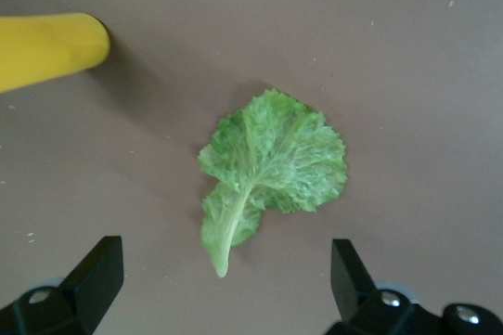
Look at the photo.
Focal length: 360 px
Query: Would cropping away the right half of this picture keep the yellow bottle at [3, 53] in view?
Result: yes
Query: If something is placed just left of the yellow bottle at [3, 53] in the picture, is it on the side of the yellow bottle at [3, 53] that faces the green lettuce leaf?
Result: no
